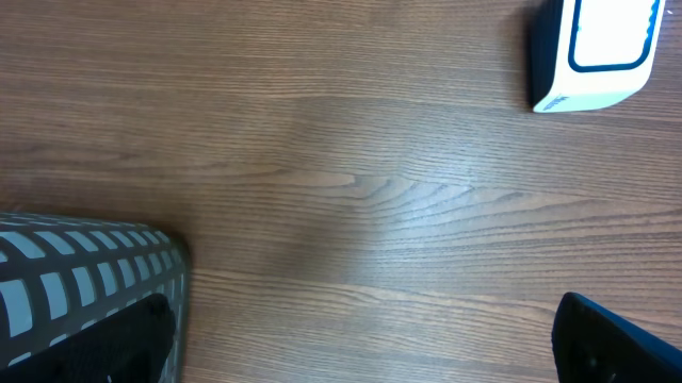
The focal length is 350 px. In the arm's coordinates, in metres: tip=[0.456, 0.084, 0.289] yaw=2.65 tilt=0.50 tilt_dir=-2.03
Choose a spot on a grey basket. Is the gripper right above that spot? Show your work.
Grey basket: pixel (83, 265)
Where the gripper would land: (345, 234)
Gap right in the image ≈ -0.156 m
Gap up in the image ≈ -0.007 m
Image right, in the arm's axes = (cos(yaw), sin(yaw)) = (cos(2.65), sin(2.65)) = (-0.882, 0.472)
Image up, in the arm's axes = (-sin(yaw), cos(yaw)) = (-0.472, -0.882)
Move = gap right × image right + gap up × image up = -0.156 × (-0.882, 0.472) + (-0.007) × (-0.472, -0.882) = (0.141, -0.067) m
New position = tip + move = (0.456, 0.084) + (0.141, -0.067) = (0.597, 0.017) m
Distance to move = √(0.141² + (-0.067)²) = 0.156 m
Lined up (within 0.02 m)? 0.156 ≥ 0.02, so no
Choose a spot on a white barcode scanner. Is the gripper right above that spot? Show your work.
White barcode scanner: pixel (593, 35)
Where the gripper would land: (345, 234)
Gap right in the image ≈ 0.223 m
Gap up in the image ≈ 0.186 m
Image right, in the arm's axes = (cos(yaw), sin(yaw)) = (cos(2.65), sin(2.65)) = (-0.882, 0.472)
Image up, in the arm's axes = (-sin(yaw), cos(yaw)) = (-0.472, -0.882)
Move = gap right × image right + gap up × image up = 0.223 × (-0.882, 0.472) + 0.186 × (-0.472, -0.882) = (-0.284, -0.059) m
New position = tip + move = (0.456, 0.084) + (-0.284, -0.059) = (0.172, 0.025) m
Distance to move = √((-0.284)² + (-0.059)²) = 0.290 m
Lined up (within 0.02 m)? 0.290 ≥ 0.02, so no
